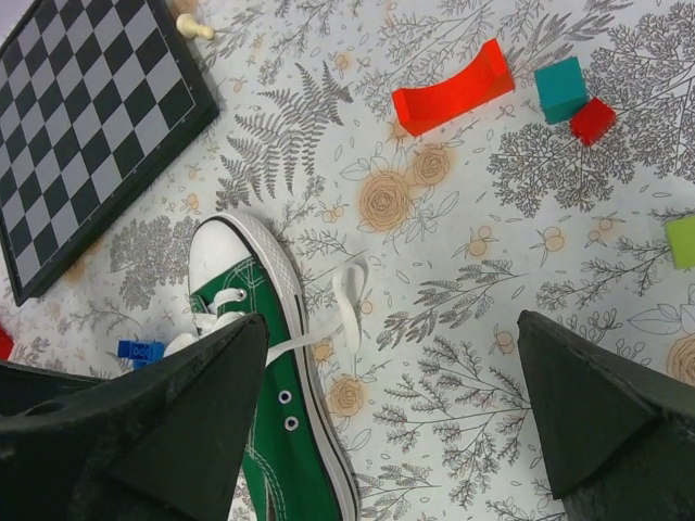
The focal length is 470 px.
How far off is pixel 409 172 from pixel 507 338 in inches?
5.20

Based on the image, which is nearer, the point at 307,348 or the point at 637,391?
the point at 637,391

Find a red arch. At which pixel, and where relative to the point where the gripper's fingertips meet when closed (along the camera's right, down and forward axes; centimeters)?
(451, 87), offset (5.6, -13.7, 16.4)

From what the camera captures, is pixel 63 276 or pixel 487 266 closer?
pixel 487 266

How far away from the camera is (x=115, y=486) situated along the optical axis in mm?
74

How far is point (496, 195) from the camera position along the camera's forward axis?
0.29 m

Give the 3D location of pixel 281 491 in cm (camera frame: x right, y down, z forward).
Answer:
(-3.9, 13.7, 28.1)

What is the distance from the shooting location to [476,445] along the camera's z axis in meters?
0.28

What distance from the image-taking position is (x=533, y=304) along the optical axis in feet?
0.90

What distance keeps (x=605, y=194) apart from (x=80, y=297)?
0.50 m

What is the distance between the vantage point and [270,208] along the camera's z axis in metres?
0.39

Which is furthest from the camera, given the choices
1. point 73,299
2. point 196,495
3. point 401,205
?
point 73,299

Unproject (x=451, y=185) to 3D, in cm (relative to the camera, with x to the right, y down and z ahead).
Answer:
(7.0, -5.1, 31.3)

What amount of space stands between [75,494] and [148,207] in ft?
1.44

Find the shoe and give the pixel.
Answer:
(268, 380)

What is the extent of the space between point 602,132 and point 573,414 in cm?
21.7

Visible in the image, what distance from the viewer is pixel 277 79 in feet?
1.33

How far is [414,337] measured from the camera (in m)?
0.31

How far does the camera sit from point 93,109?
0.50 meters
